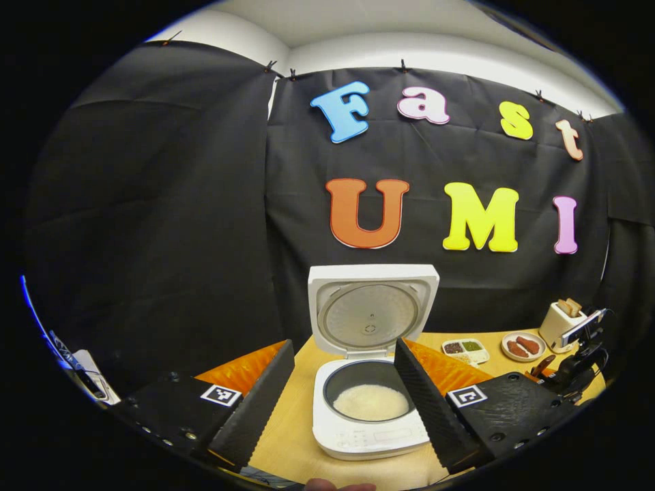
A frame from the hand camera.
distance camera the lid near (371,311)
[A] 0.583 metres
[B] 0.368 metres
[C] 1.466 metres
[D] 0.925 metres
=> B
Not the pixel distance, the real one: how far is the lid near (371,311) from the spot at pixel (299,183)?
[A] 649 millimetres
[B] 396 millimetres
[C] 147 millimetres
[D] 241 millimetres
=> A
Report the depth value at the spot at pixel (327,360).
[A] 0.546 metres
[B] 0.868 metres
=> A
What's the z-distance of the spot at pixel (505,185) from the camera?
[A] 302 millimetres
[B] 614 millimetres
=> B
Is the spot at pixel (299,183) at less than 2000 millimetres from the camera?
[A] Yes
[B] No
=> A
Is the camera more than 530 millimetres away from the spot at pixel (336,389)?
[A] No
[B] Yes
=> A
